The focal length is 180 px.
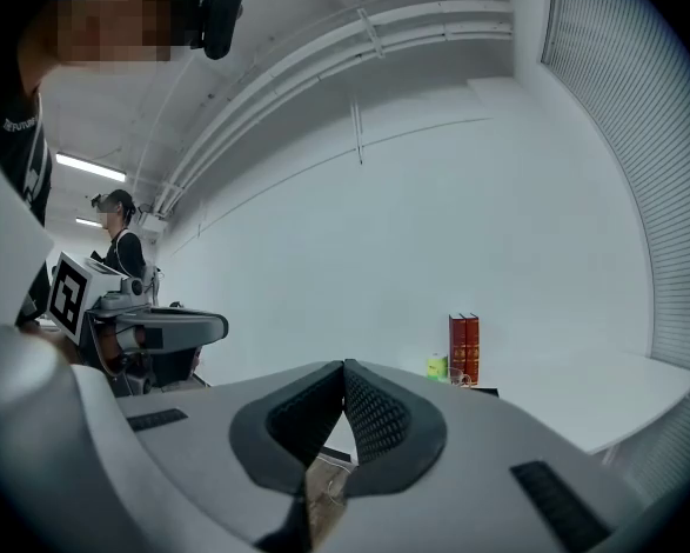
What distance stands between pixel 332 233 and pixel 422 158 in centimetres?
69.9

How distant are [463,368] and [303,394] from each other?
75.4cm

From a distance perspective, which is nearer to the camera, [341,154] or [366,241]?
[366,241]

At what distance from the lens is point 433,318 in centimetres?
79.2

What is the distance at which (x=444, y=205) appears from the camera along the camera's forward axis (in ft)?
2.610

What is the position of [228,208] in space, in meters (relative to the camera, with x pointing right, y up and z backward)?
(-1.305, 0.752, -1.704)

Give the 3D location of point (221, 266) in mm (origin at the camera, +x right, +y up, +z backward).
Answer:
(-1302, 99, -1652)

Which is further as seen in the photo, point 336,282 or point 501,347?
point 336,282

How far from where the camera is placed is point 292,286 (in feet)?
3.874

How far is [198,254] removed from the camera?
2001mm

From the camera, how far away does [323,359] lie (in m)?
1.033

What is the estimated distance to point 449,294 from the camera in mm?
767

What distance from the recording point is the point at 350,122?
108.3cm

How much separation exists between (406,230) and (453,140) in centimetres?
62.6

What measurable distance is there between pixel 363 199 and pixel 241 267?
1.211 metres

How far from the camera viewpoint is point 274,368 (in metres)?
1.217

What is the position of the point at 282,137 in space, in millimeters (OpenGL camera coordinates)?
(-613, 1366, -1416)

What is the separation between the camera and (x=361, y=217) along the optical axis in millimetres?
993

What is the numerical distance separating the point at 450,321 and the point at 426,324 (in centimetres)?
13.3

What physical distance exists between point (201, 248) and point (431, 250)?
259.9cm

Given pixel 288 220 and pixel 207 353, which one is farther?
pixel 207 353

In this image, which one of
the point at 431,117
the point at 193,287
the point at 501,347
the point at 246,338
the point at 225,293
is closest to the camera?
the point at 501,347

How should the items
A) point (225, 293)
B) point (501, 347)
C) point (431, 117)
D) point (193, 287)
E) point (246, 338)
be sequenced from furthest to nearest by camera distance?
point (193, 287) > point (225, 293) > point (246, 338) > point (431, 117) > point (501, 347)
